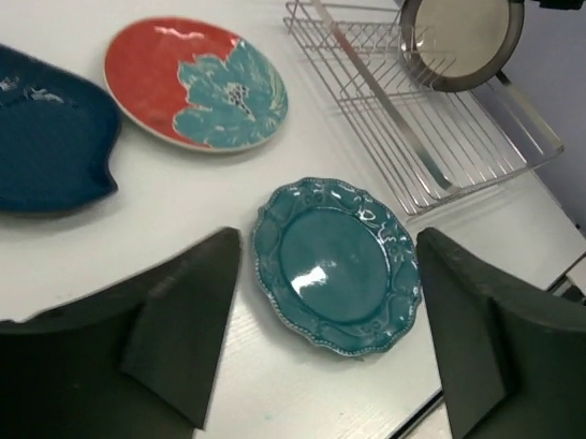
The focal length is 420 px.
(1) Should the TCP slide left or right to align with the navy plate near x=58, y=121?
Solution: left
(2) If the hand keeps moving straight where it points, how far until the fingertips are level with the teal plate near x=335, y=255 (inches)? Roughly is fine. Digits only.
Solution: 6
